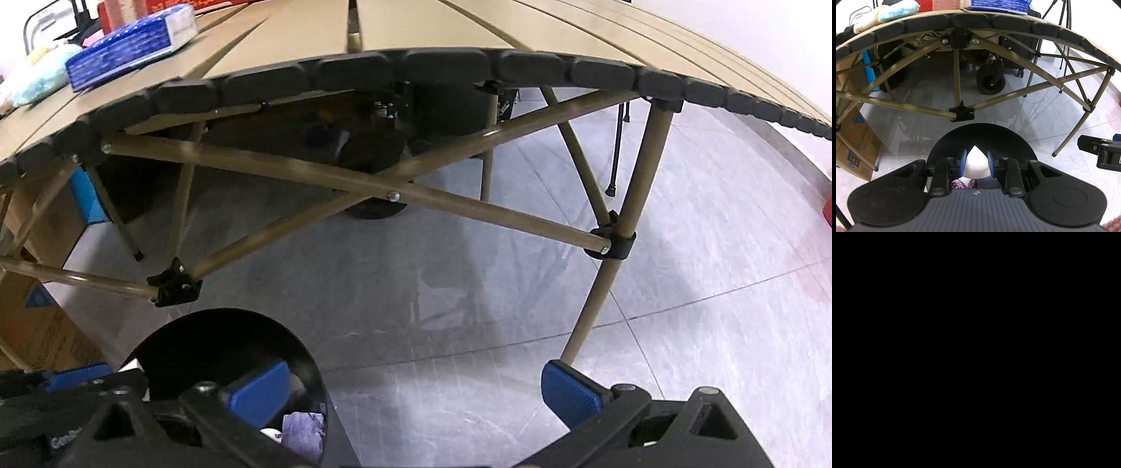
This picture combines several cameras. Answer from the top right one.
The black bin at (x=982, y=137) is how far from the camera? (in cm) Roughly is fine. 30 cm
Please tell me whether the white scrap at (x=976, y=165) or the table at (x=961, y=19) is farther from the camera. The white scrap
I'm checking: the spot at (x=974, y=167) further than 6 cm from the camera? Yes
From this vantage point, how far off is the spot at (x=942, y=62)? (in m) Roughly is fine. 1.08 m
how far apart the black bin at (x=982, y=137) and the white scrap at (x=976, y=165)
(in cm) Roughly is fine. 18 cm
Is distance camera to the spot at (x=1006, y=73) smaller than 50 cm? No
